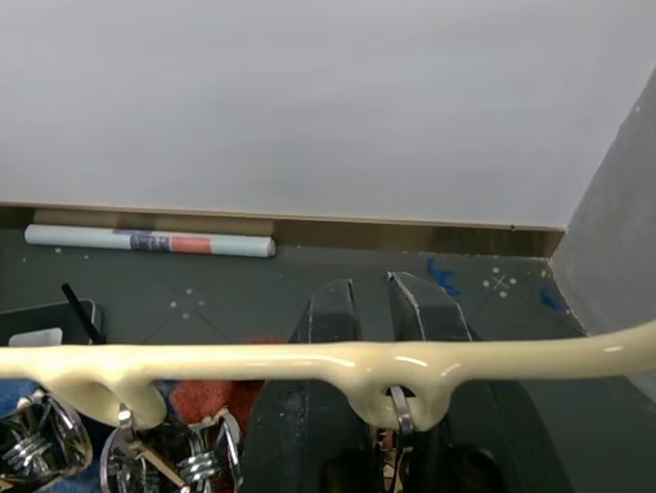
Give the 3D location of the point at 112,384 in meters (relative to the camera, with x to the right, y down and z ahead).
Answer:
(-0.027, 0.018, 0.064)

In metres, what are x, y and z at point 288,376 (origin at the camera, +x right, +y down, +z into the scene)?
(-0.005, 0.016, 0.063)

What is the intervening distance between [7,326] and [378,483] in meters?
1.057

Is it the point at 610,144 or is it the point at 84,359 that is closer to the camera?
the point at 84,359

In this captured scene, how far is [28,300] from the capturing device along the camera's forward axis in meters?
0.974

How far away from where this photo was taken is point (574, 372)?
0.211ft

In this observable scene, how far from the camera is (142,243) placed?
1.041 m

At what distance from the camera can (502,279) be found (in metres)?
1.006

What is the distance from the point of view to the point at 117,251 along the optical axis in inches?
41.47

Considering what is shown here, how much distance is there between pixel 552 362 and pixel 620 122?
90.1 cm

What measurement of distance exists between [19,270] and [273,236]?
0.519 meters

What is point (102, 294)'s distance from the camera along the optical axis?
987mm

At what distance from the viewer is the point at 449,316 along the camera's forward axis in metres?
0.078

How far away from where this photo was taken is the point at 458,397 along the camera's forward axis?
6.4cm

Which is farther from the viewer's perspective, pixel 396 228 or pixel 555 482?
pixel 396 228

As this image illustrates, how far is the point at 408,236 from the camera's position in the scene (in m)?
1.024

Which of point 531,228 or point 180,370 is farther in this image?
point 531,228

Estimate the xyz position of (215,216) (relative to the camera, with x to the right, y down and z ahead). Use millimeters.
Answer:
(-228, -60, 1020)

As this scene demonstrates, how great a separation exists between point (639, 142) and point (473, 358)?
89.5 centimetres
